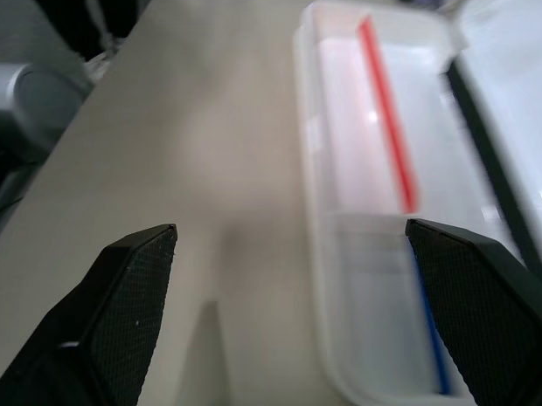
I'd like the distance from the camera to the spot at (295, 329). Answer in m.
I'd say 0.131 meters.
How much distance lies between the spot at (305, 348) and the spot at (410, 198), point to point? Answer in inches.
3.3 inches or so.
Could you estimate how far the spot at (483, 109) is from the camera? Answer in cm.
Around 17.0 centimeters.
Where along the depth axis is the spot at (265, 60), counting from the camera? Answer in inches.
Looks like 8.0 inches.
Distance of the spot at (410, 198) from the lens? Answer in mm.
I'd say 161 millimeters.
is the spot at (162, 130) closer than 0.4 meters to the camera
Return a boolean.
True
